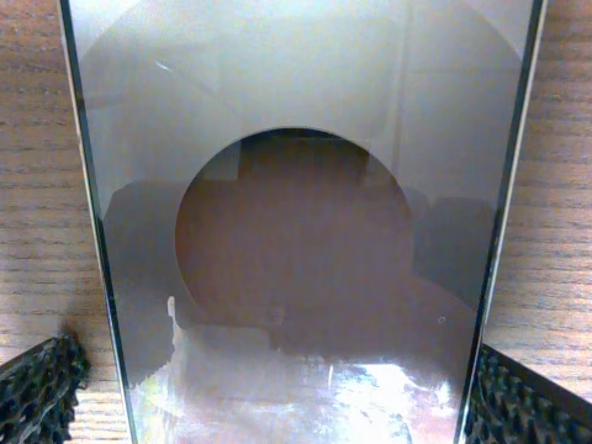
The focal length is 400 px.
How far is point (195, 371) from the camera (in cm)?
8.9
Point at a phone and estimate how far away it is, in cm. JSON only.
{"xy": [300, 127], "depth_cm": 7.2}
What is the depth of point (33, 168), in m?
0.082
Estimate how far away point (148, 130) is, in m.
0.072
